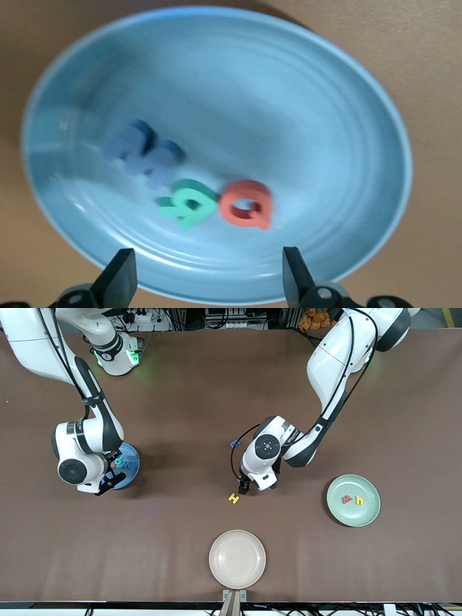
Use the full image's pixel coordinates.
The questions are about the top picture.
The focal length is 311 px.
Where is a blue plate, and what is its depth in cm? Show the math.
Position in the image: (292, 110)
Edges: (22, 136), (412, 176)
Size in the image = √((412 - 22)² + (176 - 136)²) = 392 px
Actual size ≈ 18.3 cm
Distance = focal length × actual size / size in the image = 311 × 18.3 / 392 = 14.5 cm
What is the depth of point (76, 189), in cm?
18.1
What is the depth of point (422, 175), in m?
0.173
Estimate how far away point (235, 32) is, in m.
0.127
